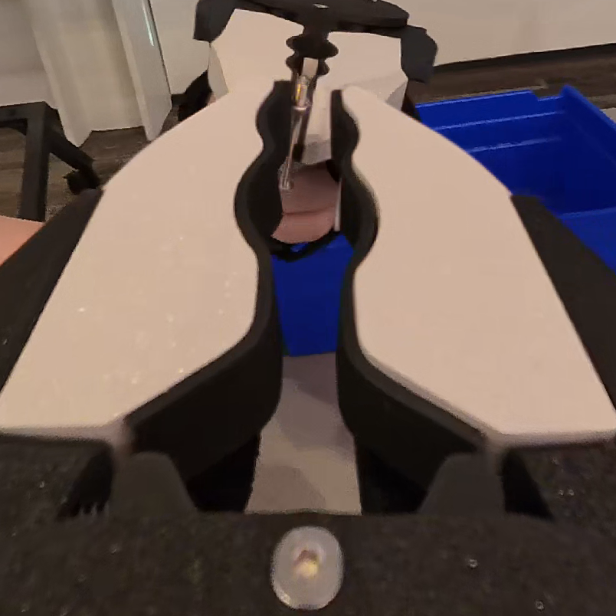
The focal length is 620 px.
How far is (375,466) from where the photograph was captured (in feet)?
1.300

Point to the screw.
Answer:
[287, 167]

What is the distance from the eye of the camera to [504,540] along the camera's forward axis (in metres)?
0.058

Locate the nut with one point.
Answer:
(299, 97)

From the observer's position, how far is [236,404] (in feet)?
0.248

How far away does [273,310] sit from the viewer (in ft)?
0.260

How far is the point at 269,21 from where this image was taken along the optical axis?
20.1 cm

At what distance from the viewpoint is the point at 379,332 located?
0.250 feet
